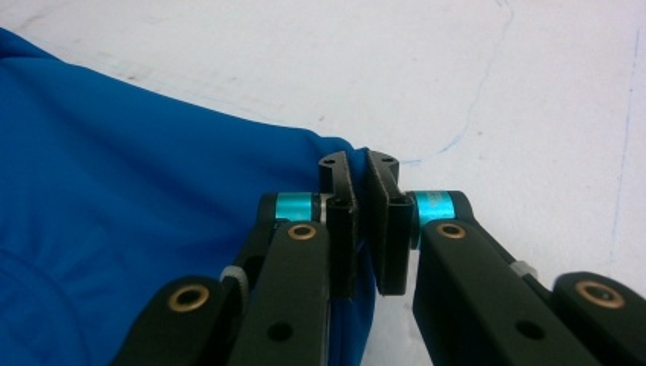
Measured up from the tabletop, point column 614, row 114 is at 0 mm.
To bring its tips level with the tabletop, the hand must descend 44 mm.
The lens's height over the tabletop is 142 mm.
